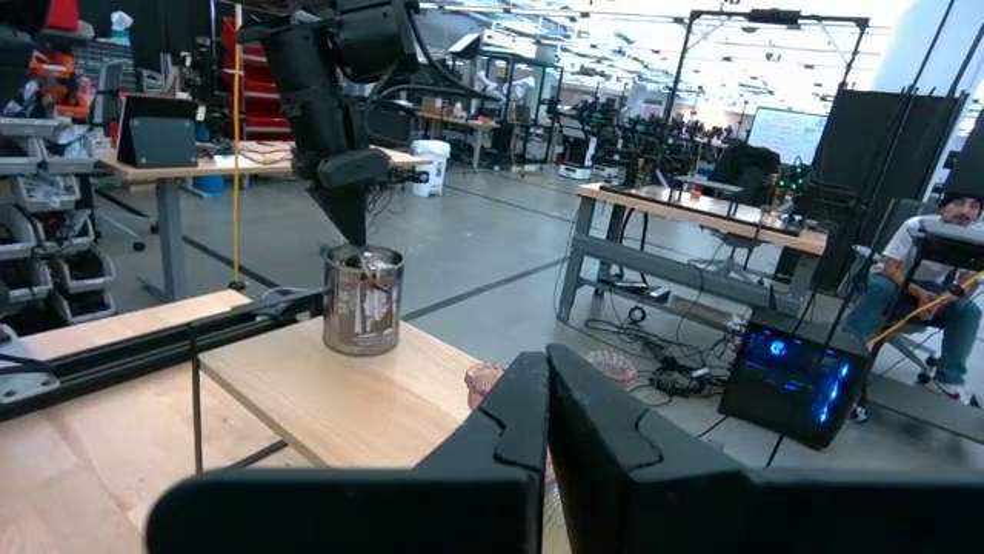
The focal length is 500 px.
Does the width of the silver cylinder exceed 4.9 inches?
No.
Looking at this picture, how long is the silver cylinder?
4.1 inches.
